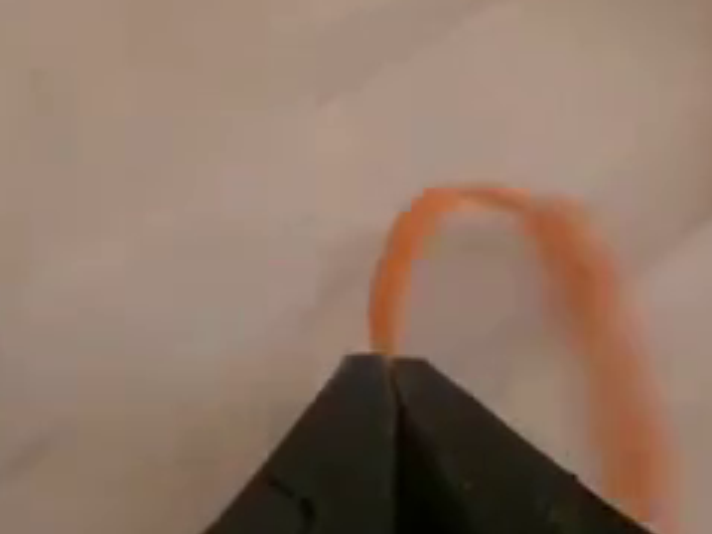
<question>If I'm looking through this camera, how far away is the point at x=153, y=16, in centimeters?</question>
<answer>13.6</answer>
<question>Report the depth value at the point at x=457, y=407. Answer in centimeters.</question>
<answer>9.2</answer>
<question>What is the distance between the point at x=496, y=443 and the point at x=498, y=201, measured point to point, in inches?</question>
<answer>2.6</answer>
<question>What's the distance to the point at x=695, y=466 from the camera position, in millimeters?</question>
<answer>144</answer>
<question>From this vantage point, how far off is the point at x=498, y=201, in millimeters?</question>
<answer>144</answer>
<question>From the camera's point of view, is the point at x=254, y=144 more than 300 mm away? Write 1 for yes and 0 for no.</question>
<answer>0</answer>
